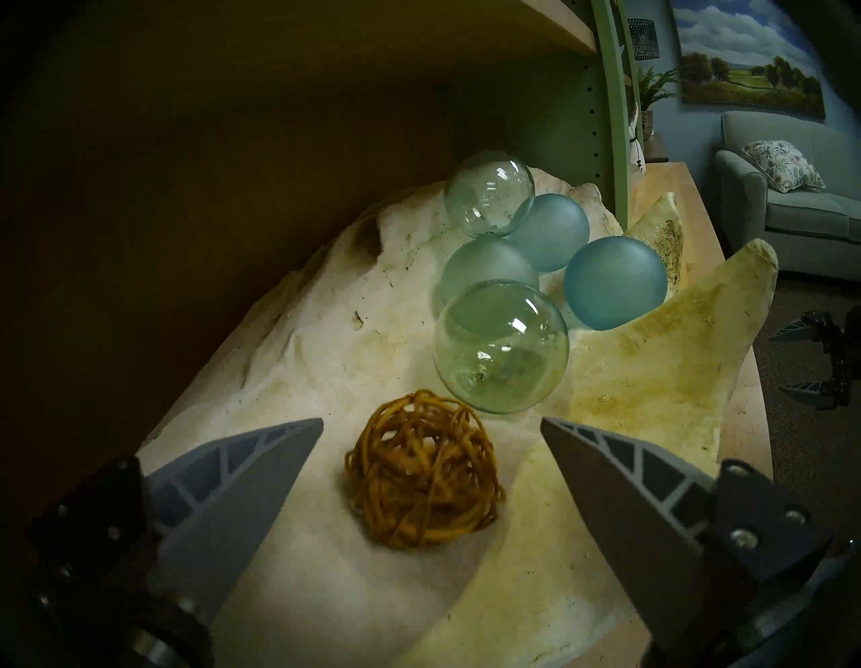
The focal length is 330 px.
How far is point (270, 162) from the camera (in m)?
0.315
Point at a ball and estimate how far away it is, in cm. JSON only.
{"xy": [614, 277], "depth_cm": 25.9}
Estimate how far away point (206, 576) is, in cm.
5.7
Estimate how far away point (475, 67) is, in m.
0.413
